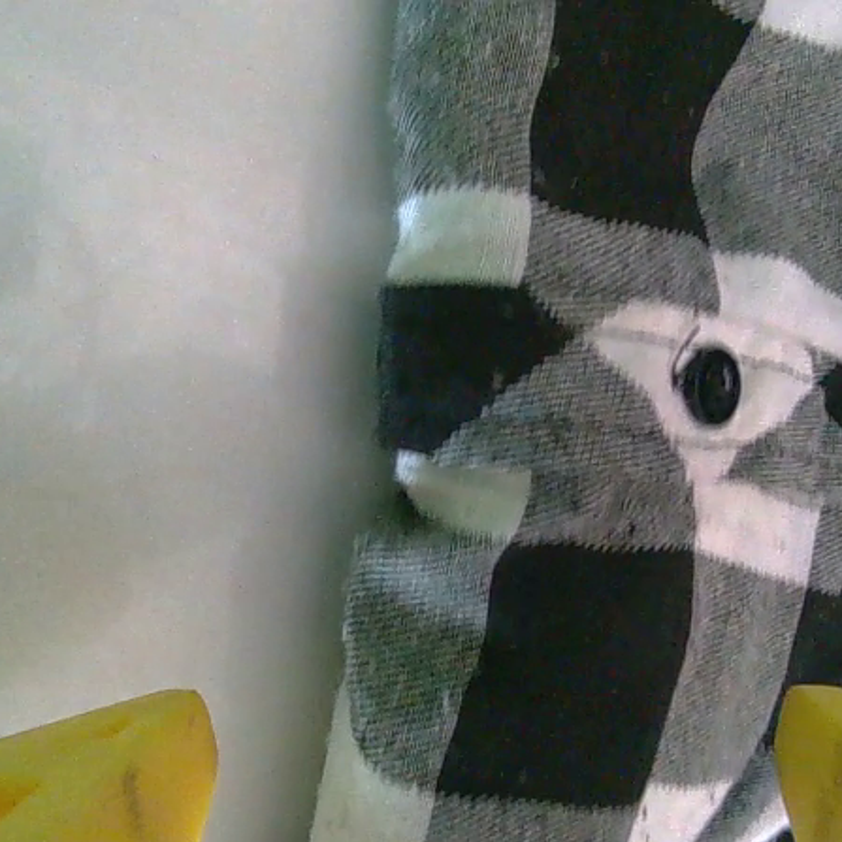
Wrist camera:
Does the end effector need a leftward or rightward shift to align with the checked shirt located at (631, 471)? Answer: Right
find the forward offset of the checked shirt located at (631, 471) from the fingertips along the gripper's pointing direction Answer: Approximately 0.9 inches
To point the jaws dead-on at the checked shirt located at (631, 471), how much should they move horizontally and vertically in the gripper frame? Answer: Right 0.8 inches, then up 1.0 inches
